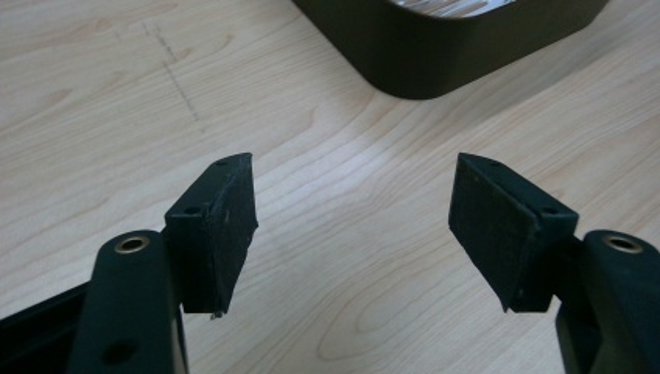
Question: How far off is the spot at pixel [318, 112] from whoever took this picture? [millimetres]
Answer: 225 millimetres.

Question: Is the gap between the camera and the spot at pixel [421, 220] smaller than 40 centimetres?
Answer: Yes.

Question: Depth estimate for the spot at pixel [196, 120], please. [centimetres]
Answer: 21.5 centimetres.

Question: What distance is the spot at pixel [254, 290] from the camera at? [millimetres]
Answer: 165 millimetres.

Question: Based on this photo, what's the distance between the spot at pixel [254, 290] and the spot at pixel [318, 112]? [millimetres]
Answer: 120 millimetres.

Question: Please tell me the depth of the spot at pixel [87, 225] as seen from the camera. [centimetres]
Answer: 17.5 centimetres.

